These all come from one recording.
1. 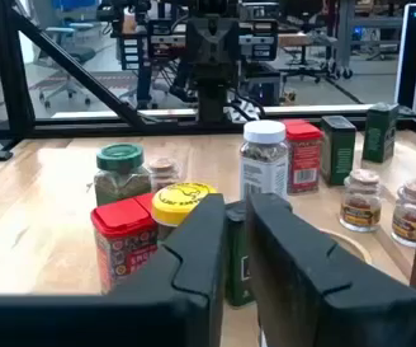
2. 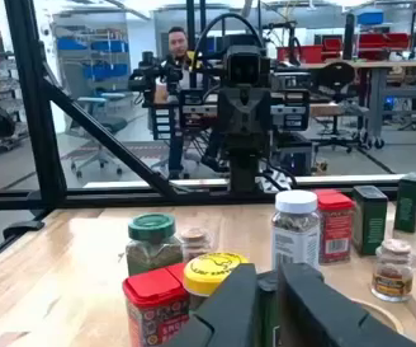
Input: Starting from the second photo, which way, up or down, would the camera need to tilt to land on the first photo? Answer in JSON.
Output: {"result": "down"}
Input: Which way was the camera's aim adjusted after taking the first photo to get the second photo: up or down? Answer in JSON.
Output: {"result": "up"}
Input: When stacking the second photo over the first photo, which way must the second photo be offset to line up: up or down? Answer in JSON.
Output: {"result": "up"}
